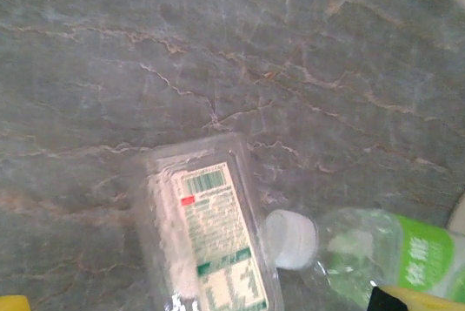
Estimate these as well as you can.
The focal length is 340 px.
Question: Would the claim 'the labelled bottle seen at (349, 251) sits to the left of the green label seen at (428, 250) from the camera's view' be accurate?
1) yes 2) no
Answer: 1)

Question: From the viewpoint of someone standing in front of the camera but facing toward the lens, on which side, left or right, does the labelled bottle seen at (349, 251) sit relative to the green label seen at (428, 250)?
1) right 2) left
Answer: 1)

